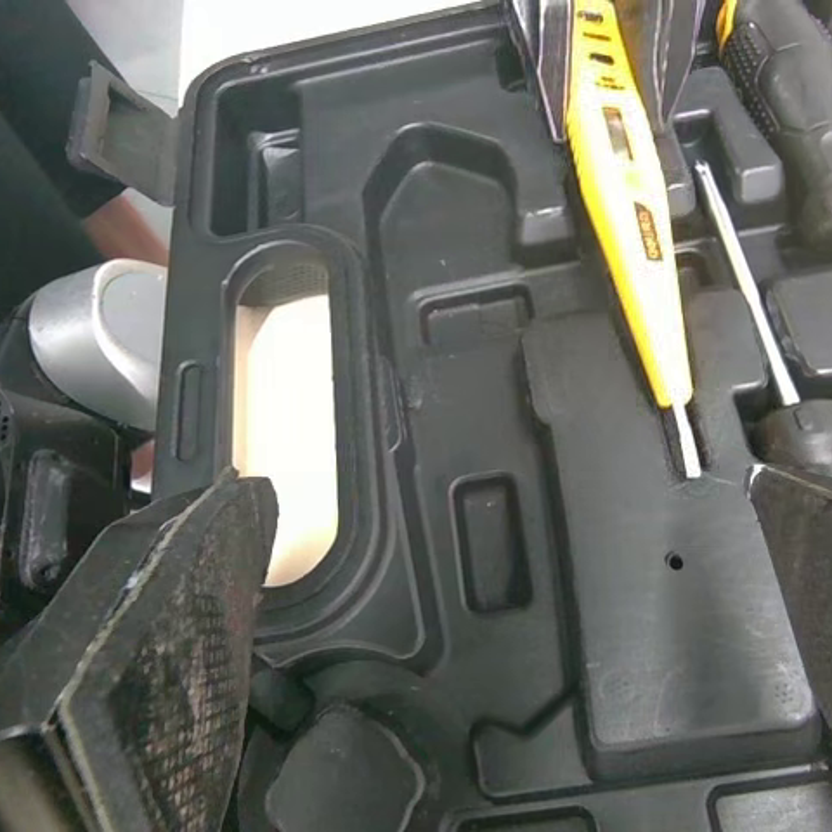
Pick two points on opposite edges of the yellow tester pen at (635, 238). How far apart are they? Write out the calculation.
Physical span: about 1.5 cm
Endpoints: (602, 247), (669, 230)
Span in pixels = sqrt((669 - 602)^2 + (247 - 230)^2) = 69 px
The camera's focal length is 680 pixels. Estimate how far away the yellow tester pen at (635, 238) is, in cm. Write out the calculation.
Distance = focal length * physical span / span in pixels = 680 * 1.5 / 69 = 14.8 cm
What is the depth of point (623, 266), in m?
0.145
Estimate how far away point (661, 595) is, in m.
0.127
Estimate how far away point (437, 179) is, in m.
0.189
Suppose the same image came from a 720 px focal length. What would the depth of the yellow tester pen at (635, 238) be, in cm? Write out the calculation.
Distance = focal length * physical span / span in pixels = 720 * 1.5 / 69 = 15.7 cm
